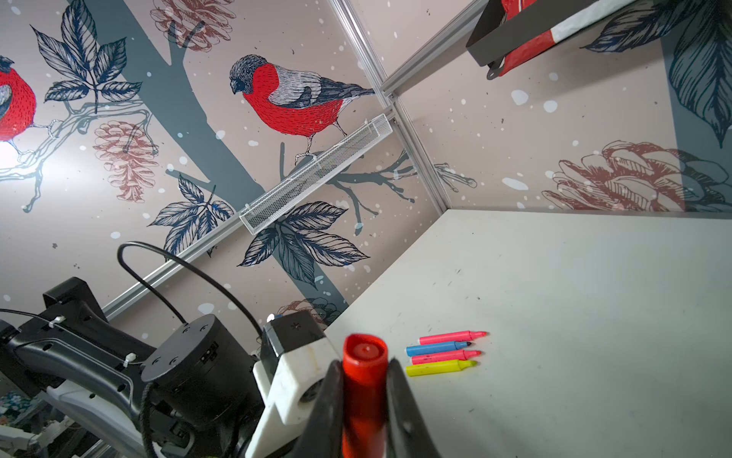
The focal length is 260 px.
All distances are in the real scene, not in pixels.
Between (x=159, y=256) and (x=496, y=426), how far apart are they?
0.734 meters

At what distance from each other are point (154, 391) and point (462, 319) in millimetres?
449

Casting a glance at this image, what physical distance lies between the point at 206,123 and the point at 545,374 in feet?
2.652

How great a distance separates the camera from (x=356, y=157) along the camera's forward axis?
0.706 metres

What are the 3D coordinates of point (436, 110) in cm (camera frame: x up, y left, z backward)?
(29.6, -19.8, -71.5)

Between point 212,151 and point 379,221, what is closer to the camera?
point 212,151

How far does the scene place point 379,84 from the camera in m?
0.772

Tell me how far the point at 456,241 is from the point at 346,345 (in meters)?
0.653

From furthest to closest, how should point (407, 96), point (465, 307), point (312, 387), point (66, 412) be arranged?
point (407, 96) → point (465, 307) → point (66, 412) → point (312, 387)

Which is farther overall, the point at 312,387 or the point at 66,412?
the point at 66,412

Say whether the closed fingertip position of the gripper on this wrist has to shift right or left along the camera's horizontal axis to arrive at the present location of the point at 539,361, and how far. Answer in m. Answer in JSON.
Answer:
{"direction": "right", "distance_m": 0.240}

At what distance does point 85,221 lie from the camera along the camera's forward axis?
0.554 m

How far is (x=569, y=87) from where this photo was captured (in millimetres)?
457

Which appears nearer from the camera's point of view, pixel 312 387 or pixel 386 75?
pixel 312 387

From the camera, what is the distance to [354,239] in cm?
80.6

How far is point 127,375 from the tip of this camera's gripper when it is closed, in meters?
0.301

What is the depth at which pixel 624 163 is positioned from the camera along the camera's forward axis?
0.454m

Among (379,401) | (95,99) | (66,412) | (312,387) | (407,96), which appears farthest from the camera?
(407,96)

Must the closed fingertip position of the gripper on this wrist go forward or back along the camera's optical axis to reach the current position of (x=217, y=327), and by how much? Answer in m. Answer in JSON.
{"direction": "forward", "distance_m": 0.109}

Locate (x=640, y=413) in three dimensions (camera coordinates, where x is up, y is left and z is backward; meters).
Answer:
(-0.180, -0.281, -0.262)

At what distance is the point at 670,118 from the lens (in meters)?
0.382

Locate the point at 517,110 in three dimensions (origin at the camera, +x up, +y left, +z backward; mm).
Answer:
(229, -326, -549)

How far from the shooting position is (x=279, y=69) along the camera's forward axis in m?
0.689

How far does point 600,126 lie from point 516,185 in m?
0.214

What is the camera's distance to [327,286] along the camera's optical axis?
2.557 ft

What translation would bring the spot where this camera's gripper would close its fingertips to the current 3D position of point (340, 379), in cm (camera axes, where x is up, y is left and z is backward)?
(0.7, 0.6, 1.7)

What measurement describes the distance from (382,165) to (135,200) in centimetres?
64.2
